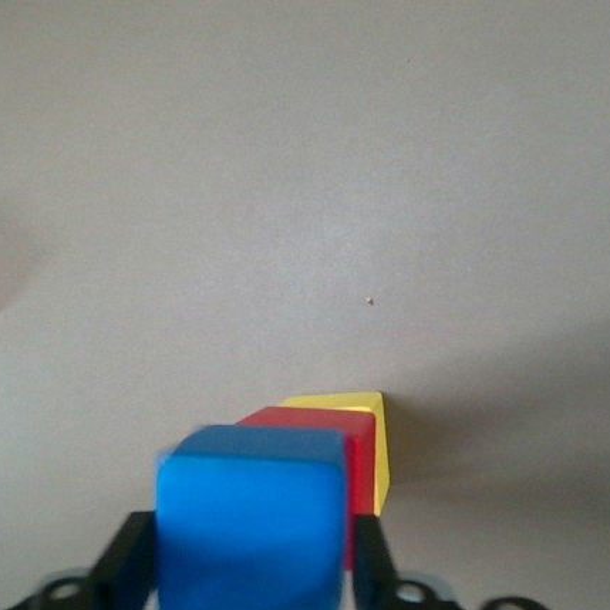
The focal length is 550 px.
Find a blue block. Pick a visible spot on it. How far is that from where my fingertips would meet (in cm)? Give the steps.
Where the fingertips would meet: at (257, 543), depth: about 16.4 cm
Blue block: at (250, 535), depth: about 13.5 cm
Forward = object depth - fingertip depth = 13.5 - 16.4 = -2.9 cm
Right of the fingertips: about 0.0 cm
Down from the fingertips: about -1.2 cm
Total distance = sqrt(forward^2 + right^2 + down^2) = sqrt((-2.9)^2 + 0.0^2 + (-1.2)^2) = 3.1 cm
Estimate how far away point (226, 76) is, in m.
0.296
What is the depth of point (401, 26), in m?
0.272
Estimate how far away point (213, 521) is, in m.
0.137
